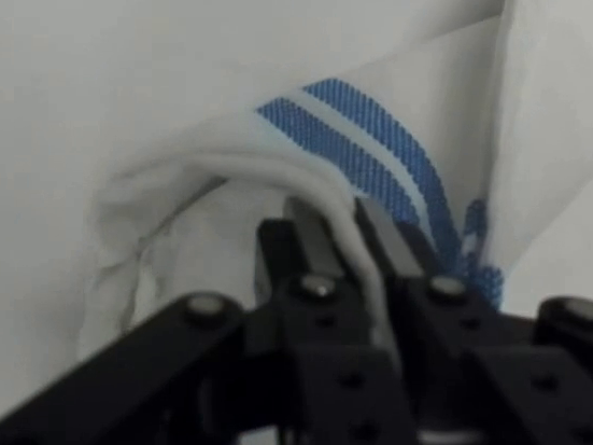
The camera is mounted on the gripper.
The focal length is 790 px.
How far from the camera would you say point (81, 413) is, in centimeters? Close to 9.6 centimeters.
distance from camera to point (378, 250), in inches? About 6.0 inches from the camera.
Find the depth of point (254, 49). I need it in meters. Close to 0.244 meters.
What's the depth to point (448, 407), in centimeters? Approximately 11.9 centimeters.
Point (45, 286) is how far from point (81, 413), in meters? approx 0.144 meters
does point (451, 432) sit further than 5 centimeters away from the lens yes
